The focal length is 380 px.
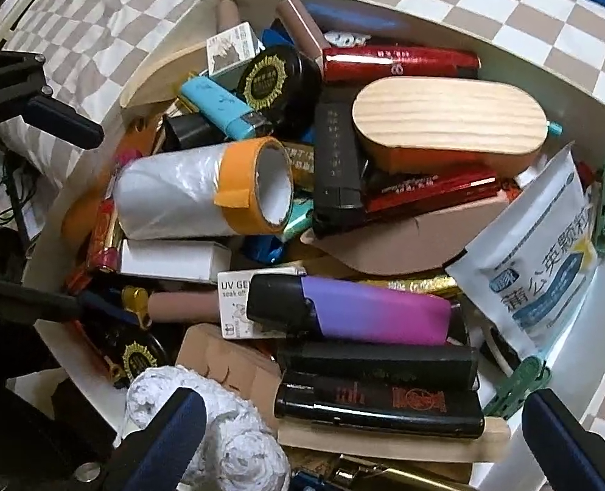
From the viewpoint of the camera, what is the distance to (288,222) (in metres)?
0.17

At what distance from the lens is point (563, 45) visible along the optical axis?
19.8 centimetres

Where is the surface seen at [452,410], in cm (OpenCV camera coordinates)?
(5.5, 6.2, 12.3)

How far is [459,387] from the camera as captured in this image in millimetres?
132

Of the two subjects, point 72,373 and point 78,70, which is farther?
point 78,70

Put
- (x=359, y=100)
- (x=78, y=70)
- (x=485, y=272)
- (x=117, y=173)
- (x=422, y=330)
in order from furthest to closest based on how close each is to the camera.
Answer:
(x=78, y=70) > (x=117, y=173) > (x=359, y=100) > (x=422, y=330) > (x=485, y=272)

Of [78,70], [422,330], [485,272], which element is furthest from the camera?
[78,70]

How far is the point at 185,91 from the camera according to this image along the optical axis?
208mm

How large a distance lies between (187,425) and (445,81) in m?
0.18

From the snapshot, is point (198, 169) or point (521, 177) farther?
point (521, 177)

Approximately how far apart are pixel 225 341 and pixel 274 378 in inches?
1.17

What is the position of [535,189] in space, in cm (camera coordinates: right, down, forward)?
(7.9, -2.1, 11.0)

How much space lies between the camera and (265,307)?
0.15 m

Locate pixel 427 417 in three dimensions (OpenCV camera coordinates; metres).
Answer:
(0.045, 0.063, 0.122)

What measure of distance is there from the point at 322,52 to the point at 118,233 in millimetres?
141

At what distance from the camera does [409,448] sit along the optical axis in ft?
0.43

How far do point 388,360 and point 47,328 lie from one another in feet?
0.69

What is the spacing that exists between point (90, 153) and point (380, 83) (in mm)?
191

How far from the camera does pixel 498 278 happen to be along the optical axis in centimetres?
12.0

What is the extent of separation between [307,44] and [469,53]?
88 millimetres

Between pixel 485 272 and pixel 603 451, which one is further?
pixel 485 272

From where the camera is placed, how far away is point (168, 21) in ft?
0.96

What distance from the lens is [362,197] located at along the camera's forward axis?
14.3 centimetres
